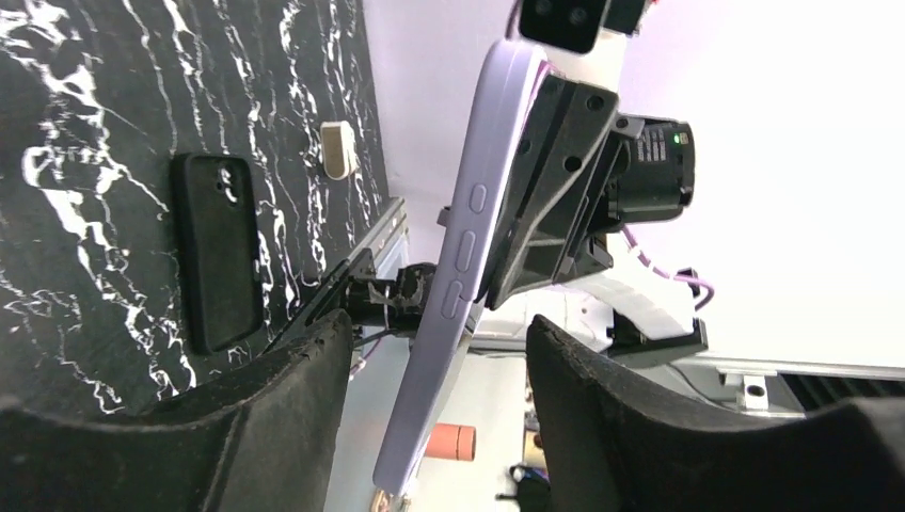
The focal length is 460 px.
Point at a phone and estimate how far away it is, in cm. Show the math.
Position in the image: (211, 178)
Edge pixels: (208, 155), (228, 347)
Apparent size = sqrt((228 - 208)**2 + (347 - 155)**2) = 193 px
Real size ~ 15.2 cm
Distance from the camera = focal length * real size / apparent size = 460 * 15.2 / 193 = 36.2 cm
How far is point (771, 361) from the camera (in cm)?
82.4
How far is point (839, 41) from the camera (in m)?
0.60
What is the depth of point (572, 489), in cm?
8.9
